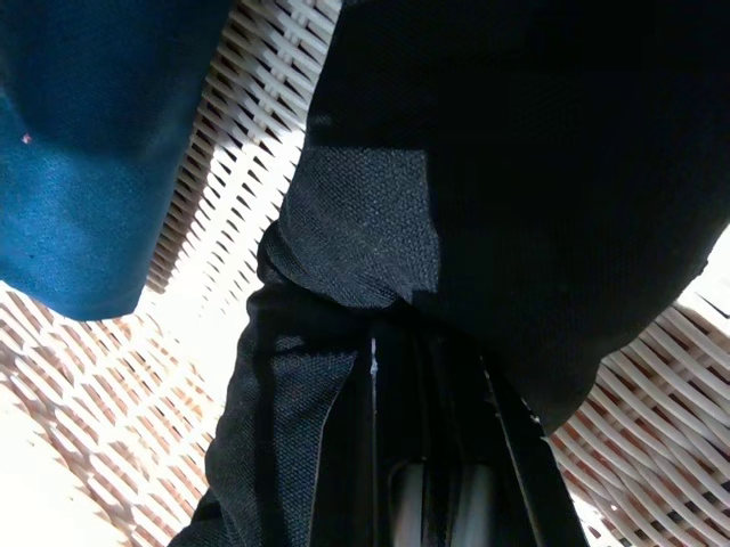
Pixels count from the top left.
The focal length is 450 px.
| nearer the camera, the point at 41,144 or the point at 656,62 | the point at 656,62 |
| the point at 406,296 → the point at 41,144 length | 4.1 in |
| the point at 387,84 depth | 3.1 in |
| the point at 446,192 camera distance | 3.2 in |
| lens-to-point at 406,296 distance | 3.6 in |
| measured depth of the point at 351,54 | 3.2 in |
